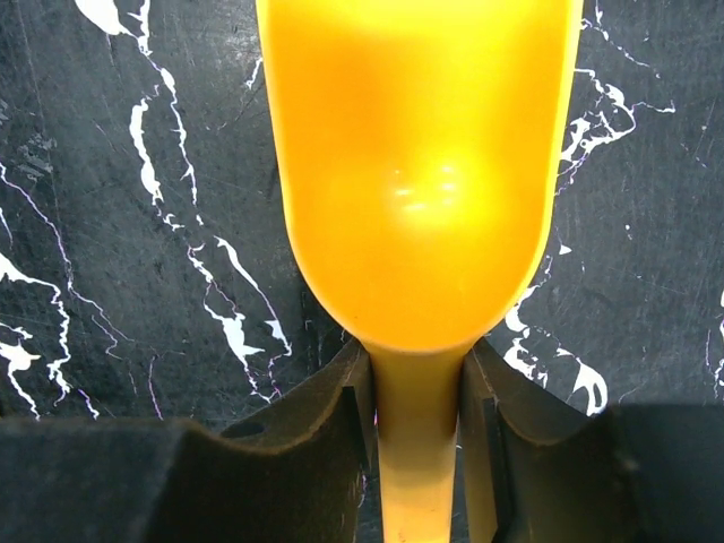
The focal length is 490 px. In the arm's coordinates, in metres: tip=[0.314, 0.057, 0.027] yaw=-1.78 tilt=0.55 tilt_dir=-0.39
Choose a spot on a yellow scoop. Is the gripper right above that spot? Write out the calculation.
Yellow scoop: pixel (420, 169)
Going straight down, the gripper lands at: (418, 339)
Error right in the picture ≈ -0.002 m
Error up in the picture ≈ 0.054 m
Picture right, in the arm's axes = (cos(yaw), sin(yaw)) = (cos(-1.78), sin(-1.78)) = (-0.208, -0.978)
Picture up, in the arm's axes = (-sin(yaw), cos(yaw)) = (0.978, -0.208)
Move = error right · picture right + error up · picture up = -0.002 · (-0.208, -0.978) + 0.054 · (0.978, -0.208) = (0.053, -0.009) m
Goal = tip + move = (0.314, 0.057) + (0.053, -0.009) = (0.367, 0.048) m
Length of the move = √(0.053² + (-0.009)²) = 0.054 m
Lined up (within 0.02 m)? 0.054 ≥ 0.02, so no
